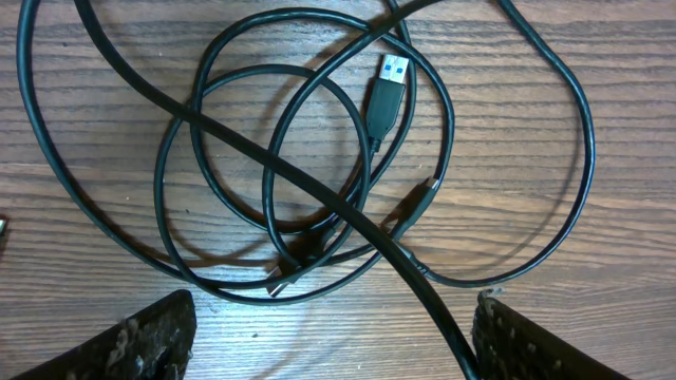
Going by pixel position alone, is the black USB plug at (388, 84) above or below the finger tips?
above
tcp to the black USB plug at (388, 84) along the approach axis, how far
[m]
0.103
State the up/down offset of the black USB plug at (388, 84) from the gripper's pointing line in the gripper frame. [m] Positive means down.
-0.045
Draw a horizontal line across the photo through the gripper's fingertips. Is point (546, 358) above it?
no
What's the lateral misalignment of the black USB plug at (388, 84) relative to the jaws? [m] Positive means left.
-0.025
